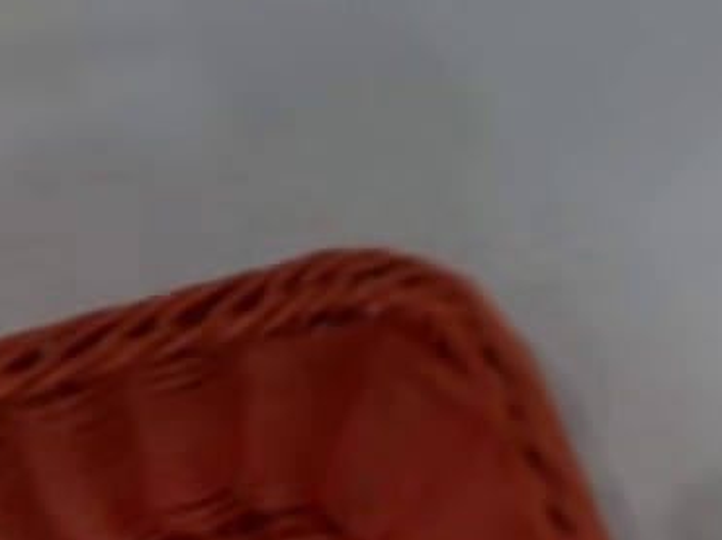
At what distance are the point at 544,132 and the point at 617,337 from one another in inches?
2.88

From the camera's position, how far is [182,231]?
379 millimetres

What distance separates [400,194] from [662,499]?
122 millimetres

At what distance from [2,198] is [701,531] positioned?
236 mm

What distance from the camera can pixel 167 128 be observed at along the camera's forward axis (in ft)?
1.29

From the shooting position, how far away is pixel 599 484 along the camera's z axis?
1.158 feet

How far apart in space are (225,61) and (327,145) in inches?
1.87

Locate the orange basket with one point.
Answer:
(288, 476)

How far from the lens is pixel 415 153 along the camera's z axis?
38.9 centimetres

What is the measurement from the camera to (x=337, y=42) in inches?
15.92

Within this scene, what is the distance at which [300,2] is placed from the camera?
410 mm

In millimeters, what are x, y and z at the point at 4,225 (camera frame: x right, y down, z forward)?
(-113, -14, 376)

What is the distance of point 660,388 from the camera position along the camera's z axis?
0.36m

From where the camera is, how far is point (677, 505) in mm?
352

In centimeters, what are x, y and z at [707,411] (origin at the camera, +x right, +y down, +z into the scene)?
(10.3, 4.2, 35.8)
